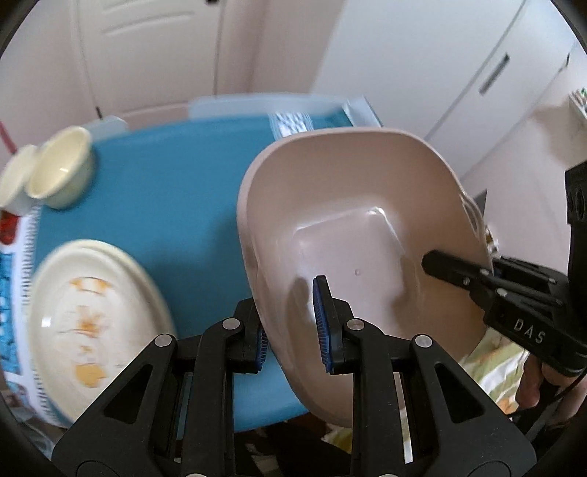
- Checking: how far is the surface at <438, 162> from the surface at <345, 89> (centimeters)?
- It's about 37.4 cm.
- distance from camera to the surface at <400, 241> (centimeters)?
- I'd say 17.7 cm.
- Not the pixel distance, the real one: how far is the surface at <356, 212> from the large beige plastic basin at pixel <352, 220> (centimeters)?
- 0.8 cm or so.
